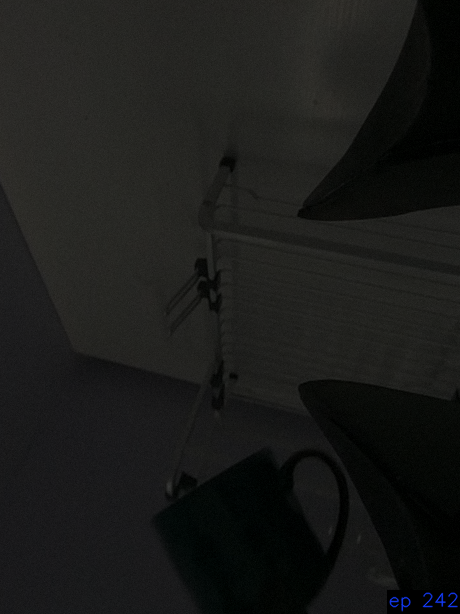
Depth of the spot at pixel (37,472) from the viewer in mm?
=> 852 millimetres
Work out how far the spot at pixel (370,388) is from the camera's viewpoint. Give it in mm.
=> 140 millimetres
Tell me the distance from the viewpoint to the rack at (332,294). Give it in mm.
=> 611 millimetres
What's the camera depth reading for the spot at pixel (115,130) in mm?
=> 518 millimetres
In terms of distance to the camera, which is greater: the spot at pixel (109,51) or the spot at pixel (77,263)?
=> the spot at pixel (77,263)
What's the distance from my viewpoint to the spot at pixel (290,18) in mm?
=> 381 millimetres
